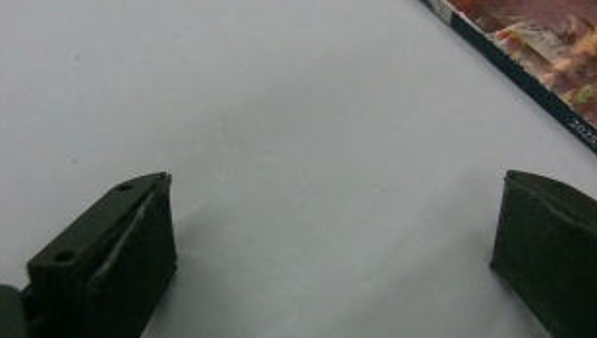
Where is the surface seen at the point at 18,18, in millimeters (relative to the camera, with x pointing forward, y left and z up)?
(143, 96, 52)

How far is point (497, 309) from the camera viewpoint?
96 millimetres

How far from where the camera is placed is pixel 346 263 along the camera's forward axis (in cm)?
10.2

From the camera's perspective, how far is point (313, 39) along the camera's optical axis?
5.39 inches

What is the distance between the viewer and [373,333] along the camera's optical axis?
9.4cm

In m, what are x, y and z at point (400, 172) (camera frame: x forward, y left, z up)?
(0.113, -0.028, -0.001)

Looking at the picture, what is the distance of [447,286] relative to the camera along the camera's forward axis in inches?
3.88

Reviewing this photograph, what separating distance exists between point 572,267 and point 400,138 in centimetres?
5.8

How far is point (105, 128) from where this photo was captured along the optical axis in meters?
0.121

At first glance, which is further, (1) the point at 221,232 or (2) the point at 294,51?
(2) the point at 294,51

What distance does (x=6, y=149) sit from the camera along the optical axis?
118mm

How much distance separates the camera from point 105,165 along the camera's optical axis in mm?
115

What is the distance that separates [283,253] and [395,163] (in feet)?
0.129

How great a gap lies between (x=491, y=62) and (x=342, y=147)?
0.057 m

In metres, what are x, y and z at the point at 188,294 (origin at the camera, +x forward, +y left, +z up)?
(0.098, 0.026, -0.029)

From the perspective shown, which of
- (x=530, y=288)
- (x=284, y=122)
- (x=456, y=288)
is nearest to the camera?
(x=530, y=288)

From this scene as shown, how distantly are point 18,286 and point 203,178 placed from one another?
5.1 cm

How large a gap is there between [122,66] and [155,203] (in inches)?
2.79

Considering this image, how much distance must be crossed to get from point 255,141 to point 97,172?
0.044m

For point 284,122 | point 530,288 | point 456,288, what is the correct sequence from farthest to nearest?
point 284,122 → point 456,288 → point 530,288

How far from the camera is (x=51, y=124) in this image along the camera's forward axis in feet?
0.401

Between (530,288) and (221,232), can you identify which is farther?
(221,232)

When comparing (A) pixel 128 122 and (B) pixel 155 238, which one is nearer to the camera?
(B) pixel 155 238
